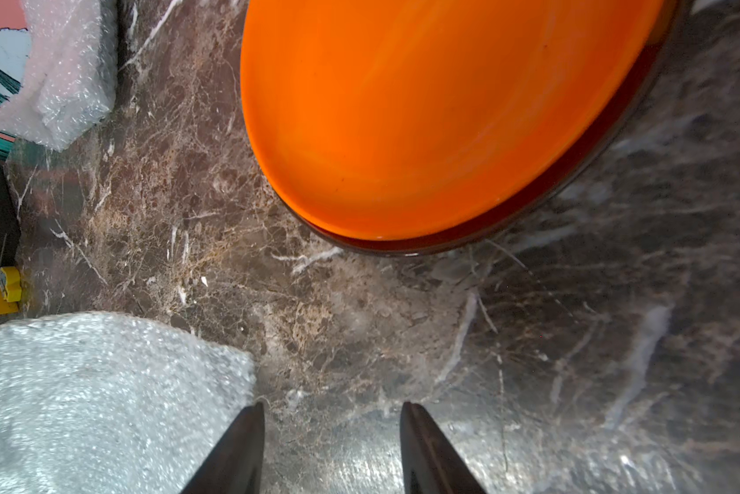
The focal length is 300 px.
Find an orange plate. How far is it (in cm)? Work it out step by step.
Position in the image: (421, 92)
Edges: (244, 110), (600, 110)
Apparent span = 600 - 244 = 356 px
True span ≈ 13.7 cm
Depth = focal length × true span / apparent span = 300 × 13.7 / 356 = 11.5 cm
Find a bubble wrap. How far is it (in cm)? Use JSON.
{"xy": [63, 99], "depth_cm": 24.9}
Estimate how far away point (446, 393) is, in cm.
12.9
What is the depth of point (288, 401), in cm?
17.8
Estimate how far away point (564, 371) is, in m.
0.107
